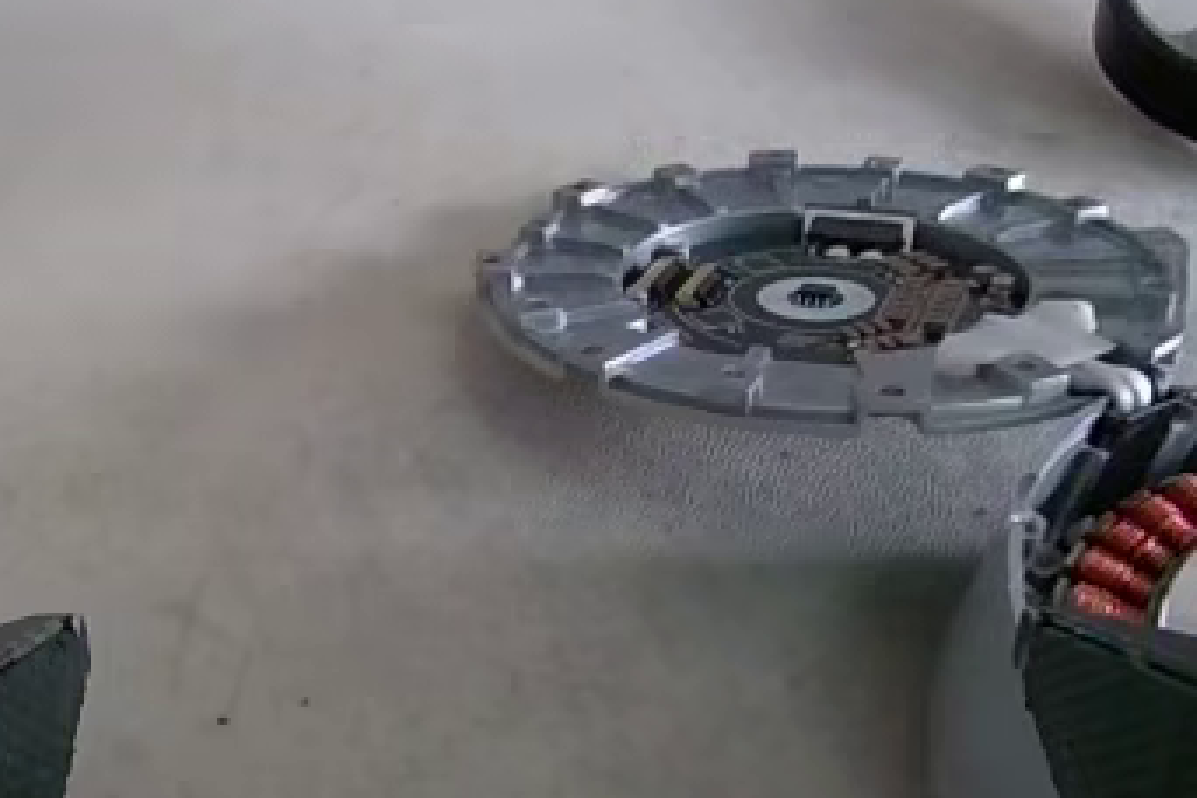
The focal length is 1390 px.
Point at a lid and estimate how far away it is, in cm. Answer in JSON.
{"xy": [785, 292], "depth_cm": 18.5}
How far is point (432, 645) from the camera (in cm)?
15.5
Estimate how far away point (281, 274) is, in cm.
20.3
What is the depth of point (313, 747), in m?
0.14
